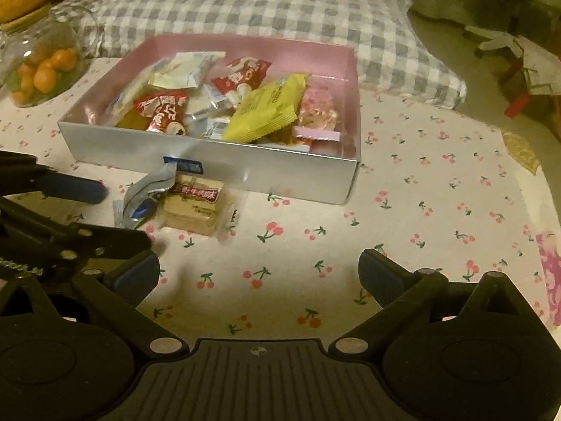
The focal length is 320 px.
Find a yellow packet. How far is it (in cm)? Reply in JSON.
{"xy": [269, 108], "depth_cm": 22.8}
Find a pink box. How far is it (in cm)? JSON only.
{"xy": [321, 177], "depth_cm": 21.3}
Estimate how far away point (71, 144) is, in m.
0.250
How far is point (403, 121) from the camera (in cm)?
30.3
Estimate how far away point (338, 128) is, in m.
0.257
